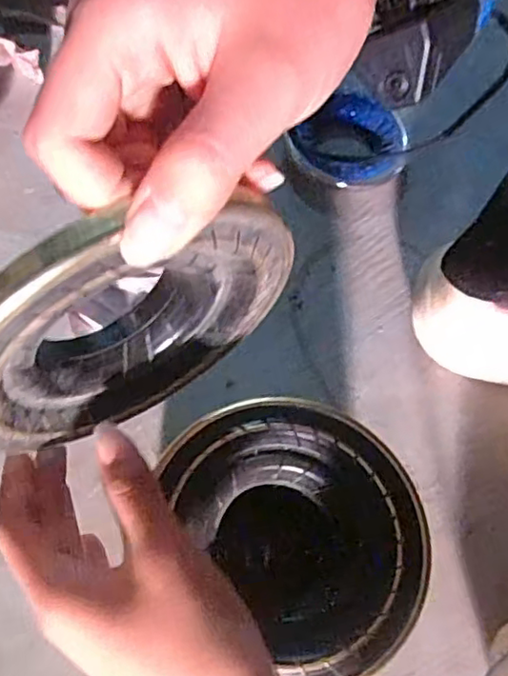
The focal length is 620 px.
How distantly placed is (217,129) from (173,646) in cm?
14.3

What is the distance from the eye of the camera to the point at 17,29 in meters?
0.55

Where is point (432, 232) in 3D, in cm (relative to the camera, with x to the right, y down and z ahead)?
(14.0, -8.2, 53.0)

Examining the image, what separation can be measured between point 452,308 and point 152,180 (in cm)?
33.1

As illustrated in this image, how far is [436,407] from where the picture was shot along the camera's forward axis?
452 millimetres

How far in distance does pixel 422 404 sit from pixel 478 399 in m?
0.04

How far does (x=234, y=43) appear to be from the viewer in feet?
0.49

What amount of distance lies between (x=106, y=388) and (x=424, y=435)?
27.0cm

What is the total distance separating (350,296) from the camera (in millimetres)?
476

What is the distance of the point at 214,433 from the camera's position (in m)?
0.28

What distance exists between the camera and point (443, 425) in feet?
1.47

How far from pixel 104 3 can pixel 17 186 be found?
0.37 m

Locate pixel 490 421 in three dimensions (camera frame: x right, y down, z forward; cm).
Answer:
(16.2, 6.1, 45.5)

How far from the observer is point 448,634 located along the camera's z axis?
1.270 feet

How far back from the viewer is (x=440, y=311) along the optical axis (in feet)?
1.46

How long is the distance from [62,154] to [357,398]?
332mm

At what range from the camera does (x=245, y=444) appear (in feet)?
0.94

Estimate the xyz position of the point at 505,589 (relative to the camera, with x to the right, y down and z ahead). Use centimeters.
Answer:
(15.5, 16.0, 40.1)
